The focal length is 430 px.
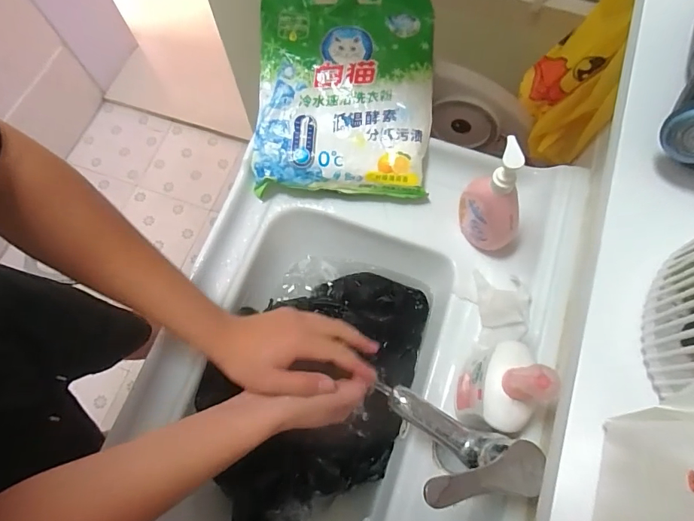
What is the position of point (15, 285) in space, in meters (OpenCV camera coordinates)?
(-0.470, 0.036, 0.605)

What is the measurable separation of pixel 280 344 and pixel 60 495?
8.11 inches

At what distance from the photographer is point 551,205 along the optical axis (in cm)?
58.9

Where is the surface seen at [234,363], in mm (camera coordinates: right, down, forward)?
(-107, 98, 407)

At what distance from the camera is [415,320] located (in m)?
0.645

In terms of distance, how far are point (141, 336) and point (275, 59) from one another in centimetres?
62.1

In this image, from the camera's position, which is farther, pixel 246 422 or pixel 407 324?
pixel 407 324

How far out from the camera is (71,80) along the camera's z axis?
1.531 metres

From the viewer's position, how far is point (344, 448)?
57.8 cm

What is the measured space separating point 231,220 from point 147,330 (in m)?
0.462

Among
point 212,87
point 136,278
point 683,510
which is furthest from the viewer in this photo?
point 212,87

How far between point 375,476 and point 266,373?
27.2 centimetres

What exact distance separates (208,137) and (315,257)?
1.112m

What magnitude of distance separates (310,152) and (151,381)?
372 mm

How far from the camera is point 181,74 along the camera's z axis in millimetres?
1788

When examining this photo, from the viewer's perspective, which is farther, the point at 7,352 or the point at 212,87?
the point at 212,87

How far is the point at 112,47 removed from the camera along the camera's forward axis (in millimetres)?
1731

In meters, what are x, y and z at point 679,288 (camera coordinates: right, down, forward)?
(0.173, 0.015, 0.222)

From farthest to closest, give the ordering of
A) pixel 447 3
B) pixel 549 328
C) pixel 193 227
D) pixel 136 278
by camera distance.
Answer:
pixel 193 227 > pixel 447 3 > pixel 549 328 > pixel 136 278

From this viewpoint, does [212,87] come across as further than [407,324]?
Yes

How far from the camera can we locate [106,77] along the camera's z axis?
5.860ft

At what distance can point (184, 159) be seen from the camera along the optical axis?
153.4 centimetres

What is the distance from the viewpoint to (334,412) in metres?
0.429
